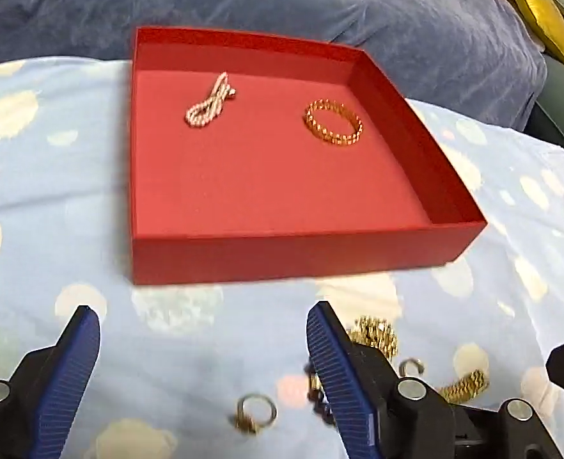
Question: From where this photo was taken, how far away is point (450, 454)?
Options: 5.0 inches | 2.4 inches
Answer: 2.4 inches

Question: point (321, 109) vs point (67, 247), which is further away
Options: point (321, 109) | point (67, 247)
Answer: point (321, 109)

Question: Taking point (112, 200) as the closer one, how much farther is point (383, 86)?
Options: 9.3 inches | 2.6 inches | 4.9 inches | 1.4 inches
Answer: 4.9 inches

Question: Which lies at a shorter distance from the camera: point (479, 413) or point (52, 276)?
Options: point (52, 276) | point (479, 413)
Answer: point (479, 413)

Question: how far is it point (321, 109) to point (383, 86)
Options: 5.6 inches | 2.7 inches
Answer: 2.7 inches

